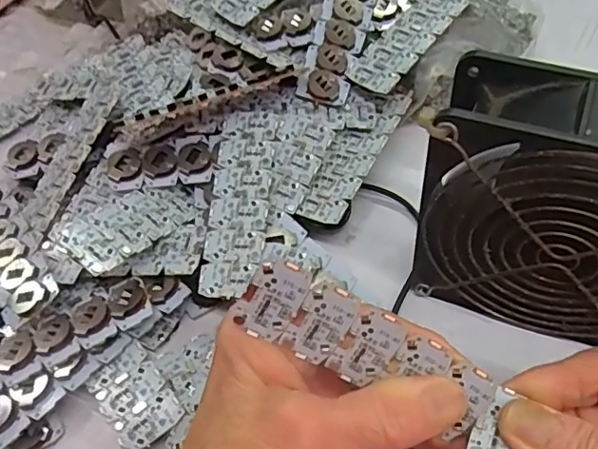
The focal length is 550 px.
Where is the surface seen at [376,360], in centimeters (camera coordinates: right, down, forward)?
(2.7, 4.6, 18.1)

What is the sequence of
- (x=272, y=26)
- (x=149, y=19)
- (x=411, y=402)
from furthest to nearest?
1. (x=149, y=19)
2. (x=272, y=26)
3. (x=411, y=402)

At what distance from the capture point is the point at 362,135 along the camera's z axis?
32.2 cm

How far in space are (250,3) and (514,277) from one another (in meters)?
0.231

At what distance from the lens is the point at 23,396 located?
25.0 centimetres

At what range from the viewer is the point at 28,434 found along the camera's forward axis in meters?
0.248

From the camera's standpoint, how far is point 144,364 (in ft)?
0.849

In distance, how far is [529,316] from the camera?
0.253 metres

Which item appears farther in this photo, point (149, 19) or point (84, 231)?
point (149, 19)

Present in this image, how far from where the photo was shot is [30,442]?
9.77 inches

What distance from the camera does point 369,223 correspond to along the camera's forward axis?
31.5 centimetres

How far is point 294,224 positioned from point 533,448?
0.521 feet

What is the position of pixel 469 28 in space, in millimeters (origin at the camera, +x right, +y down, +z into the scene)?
(108, -122, 353)

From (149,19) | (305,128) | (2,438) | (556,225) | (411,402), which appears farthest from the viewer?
(149,19)

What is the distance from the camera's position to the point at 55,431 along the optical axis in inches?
9.90

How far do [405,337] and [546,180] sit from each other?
7.5 centimetres

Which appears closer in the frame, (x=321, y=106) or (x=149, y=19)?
(x=321, y=106)

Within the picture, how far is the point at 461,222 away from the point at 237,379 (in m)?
0.113

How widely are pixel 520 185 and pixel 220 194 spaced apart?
6.00 inches

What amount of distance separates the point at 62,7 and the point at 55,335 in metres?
0.356

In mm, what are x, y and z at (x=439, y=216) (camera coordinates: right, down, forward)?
(59, -3, 228)

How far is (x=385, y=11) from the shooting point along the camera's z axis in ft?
1.150

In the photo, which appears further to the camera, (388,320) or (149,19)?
(149,19)
